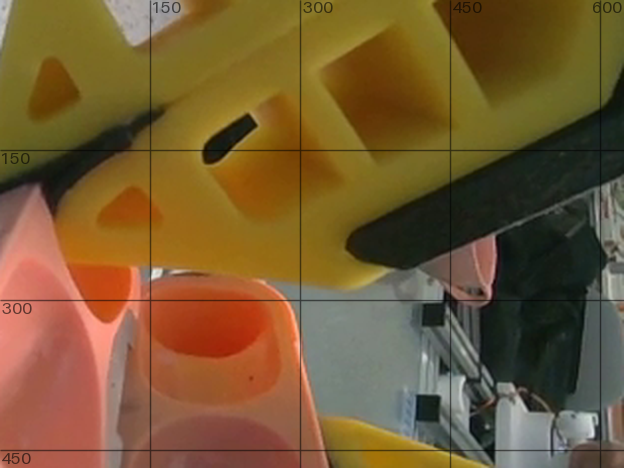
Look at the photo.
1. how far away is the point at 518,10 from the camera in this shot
6.8 cm
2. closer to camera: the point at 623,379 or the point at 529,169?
the point at 529,169
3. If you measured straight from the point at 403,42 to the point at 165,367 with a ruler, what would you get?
4.2 cm
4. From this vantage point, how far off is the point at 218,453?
7.0 cm
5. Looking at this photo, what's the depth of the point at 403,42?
6.5 cm
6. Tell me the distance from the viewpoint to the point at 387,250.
7.3 cm
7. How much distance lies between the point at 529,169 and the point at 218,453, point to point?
3.7 cm
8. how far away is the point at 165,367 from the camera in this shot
8.2 cm
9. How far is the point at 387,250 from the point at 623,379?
181.8 cm
